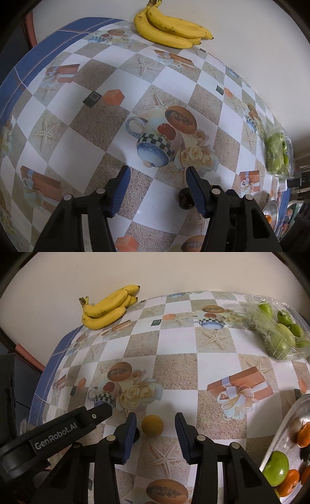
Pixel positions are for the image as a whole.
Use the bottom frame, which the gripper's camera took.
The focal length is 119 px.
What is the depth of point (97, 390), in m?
0.20
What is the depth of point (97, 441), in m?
0.16
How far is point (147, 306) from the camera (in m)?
0.28
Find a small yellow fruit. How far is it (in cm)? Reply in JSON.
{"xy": [152, 425], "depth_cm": 12.8}
